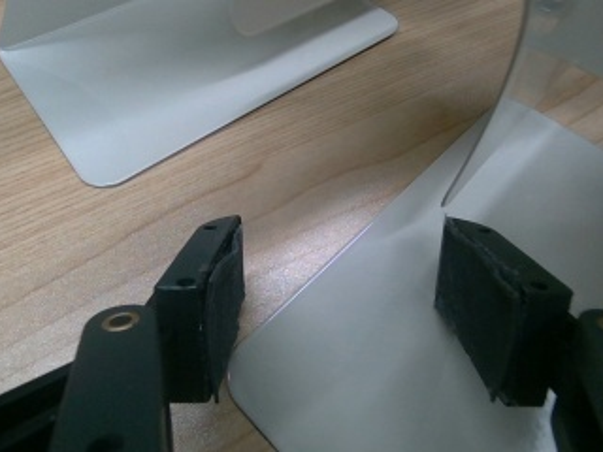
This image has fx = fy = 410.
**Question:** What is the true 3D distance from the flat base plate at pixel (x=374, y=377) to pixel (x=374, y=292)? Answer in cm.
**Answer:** 2.2 centimeters.

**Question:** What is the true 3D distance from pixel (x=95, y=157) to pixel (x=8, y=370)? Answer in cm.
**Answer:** 6.6 centimeters.

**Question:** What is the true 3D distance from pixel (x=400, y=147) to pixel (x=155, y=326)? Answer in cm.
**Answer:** 10.2 centimeters.

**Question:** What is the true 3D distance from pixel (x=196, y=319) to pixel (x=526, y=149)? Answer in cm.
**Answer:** 12.5 centimeters.

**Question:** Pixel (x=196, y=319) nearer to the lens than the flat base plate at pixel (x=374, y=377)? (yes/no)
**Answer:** Yes.

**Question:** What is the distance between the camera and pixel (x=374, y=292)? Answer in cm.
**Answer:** 11.0 centimeters.

